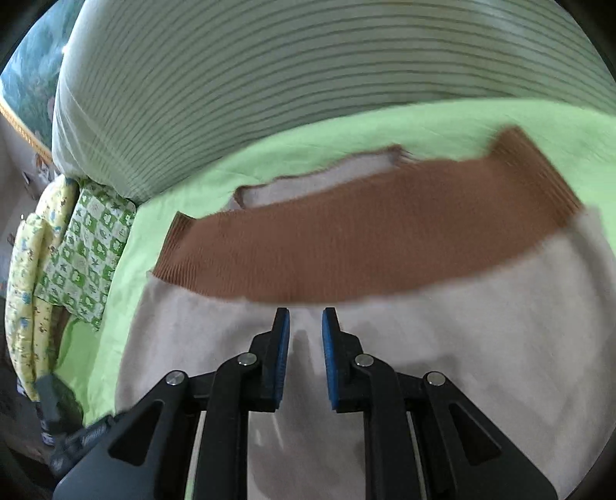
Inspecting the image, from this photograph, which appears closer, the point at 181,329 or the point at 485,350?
the point at 485,350

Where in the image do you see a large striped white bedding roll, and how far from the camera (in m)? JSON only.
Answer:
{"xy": [308, 77], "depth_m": 0.161}

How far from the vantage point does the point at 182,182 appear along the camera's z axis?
1.032 feet

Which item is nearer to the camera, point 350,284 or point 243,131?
point 350,284

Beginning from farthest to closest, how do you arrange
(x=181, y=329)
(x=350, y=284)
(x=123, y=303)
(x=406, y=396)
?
(x=123, y=303) → (x=181, y=329) → (x=350, y=284) → (x=406, y=396)

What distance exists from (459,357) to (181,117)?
32.6cm

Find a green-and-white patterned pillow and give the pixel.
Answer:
(88, 250)

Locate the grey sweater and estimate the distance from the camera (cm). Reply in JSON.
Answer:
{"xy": [462, 345], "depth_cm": 10.3}

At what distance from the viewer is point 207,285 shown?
21.2 cm

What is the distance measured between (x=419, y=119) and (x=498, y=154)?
0.070 meters

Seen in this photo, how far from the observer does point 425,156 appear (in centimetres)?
15.4

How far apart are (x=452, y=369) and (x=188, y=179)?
1.198ft

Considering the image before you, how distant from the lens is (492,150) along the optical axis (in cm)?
12.5

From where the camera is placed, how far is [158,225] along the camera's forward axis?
336 millimetres

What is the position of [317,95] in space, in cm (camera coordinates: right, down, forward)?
(0.9, -13.7, 17.6)

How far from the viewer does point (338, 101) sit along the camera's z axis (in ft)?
0.585

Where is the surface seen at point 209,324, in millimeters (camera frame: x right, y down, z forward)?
(-85, 62, 188)

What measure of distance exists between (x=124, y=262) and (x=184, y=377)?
45.5cm

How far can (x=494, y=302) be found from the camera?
101mm

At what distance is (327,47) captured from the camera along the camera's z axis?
133mm
